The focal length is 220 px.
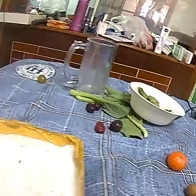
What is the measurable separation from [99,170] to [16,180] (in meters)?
0.118

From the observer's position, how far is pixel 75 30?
1207 millimetres

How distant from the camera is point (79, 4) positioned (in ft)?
3.785

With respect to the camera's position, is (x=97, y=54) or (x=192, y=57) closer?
(x=97, y=54)

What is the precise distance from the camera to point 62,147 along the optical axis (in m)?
0.321

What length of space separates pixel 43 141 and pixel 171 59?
1024mm

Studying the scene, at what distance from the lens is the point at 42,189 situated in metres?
0.259

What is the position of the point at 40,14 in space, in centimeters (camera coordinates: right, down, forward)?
(-36.7, -51.4, 125.2)

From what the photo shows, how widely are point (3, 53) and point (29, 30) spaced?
9.41 inches

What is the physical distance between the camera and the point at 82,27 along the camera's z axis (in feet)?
4.060

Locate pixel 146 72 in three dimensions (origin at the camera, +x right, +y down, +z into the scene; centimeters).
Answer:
(26.4, -14.6, 121.2)

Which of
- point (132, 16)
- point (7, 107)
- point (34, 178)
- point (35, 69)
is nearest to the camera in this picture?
point (34, 178)

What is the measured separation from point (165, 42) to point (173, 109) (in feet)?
2.579

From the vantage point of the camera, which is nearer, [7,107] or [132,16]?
[7,107]

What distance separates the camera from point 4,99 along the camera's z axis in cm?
45.5

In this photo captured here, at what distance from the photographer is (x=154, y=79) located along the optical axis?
1.225 metres

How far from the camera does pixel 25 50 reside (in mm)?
1254

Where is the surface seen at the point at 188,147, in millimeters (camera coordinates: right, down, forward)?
(192, 103, 434)

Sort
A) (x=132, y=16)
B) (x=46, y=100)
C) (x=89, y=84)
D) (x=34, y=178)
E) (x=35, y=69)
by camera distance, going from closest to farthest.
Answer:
(x=34, y=178)
(x=46, y=100)
(x=89, y=84)
(x=35, y=69)
(x=132, y=16)

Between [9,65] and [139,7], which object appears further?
[139,7]

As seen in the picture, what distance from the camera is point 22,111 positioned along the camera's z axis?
0.423m

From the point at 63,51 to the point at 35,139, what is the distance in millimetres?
958

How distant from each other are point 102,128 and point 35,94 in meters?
0.196
